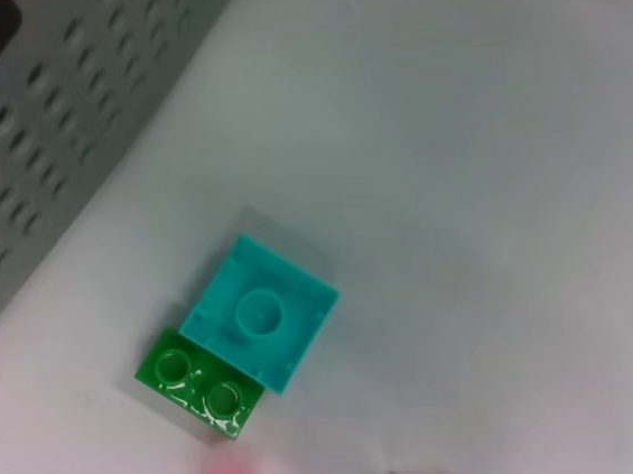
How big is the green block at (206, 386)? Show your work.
Real size ≈ 3.0 cm
Opposite edges: (151, 351), (249, 414)
Apparent size = √((249 − 151)² + (414 − 351)²) = 117 px
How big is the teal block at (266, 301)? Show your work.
Real size ≈ 3.1 cm
Opposite edges: (229, 363), (290, 263)
Apparent size = √((290 − 229)² + (363 − 263)²) = 117 px
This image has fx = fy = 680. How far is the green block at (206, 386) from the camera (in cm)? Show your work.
Depth = focal length × real size / apparent size = 680 × 3.0 / 117 = 17.4 cm
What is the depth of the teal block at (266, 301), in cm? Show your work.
Depth = focal length × real size / apparent size = 680 × 3.1 / 117 = 18.0 cm
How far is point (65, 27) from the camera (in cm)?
11.7
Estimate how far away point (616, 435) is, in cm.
18.5
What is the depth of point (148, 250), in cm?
18.9
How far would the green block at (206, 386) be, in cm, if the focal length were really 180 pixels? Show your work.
Depth = focal length × real size / apparent size = 180 × 3.0 / 117 = 4.6 cm
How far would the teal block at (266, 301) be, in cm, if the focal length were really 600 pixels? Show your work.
Depth = focal length × real size / apparent size = 600 × 3.1 / 117 = 15.9 cm
